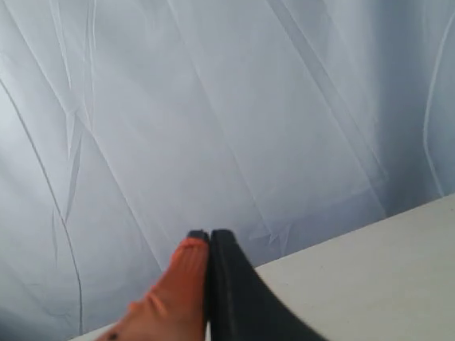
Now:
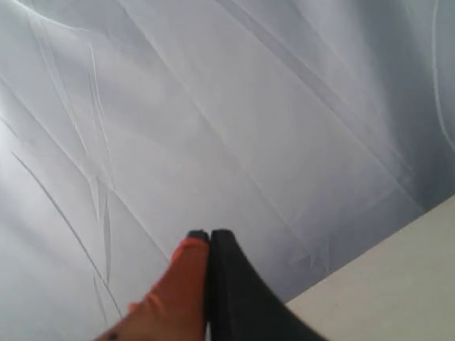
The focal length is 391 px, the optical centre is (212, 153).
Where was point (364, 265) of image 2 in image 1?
[321, 254]
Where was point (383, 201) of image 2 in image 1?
[351, 199]
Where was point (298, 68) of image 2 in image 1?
[304, 49]
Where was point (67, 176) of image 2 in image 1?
[44, 105]
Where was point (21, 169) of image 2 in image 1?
out of view
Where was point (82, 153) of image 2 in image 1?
[65, 85]
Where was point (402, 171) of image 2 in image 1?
[376, 174]
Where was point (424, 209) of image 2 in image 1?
[387, 214]
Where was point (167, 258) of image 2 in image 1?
[131, 209]
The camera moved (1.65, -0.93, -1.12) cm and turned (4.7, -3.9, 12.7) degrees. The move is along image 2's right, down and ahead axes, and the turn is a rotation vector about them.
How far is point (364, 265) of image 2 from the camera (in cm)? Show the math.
Match in image 1: (321, 254)
Lens distortion: small
Without the rotation = (321, 254) rotated by (-4.7, 3.9, -12.7) degrees = (377, 261)
Shift in x = 377 - 364 = 13 px
Pixels from centre = 377 - 212 = 165 px
Depth = (focal length * move right - pixels from centre * move ahead) / shift = (391 * 1.65 - 165 * (-1.12)) / 13 = (645.15 - (-184.8)) / 13 = 829.95 / 13 = 63.8 cm
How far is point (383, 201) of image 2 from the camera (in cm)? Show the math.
Match in image 1: (351, 199)
Lens distortion: small
Without the rotation = (351, 199) rotated by (-4.7, 3.9, -12.7) degrees = (394, 197)
Shift in x = 394 - 383 = 11 px
Pixels from centre = 394 - 212 = 182 px
Depth = (focal length * move right - pixels from centre * move ahead) / shift = (391 * 1.65 - 182 * (-1.12)) / 11 = (645.15 - (-203.84)) / 11 = 848.99 / 11 = 77.2 cm
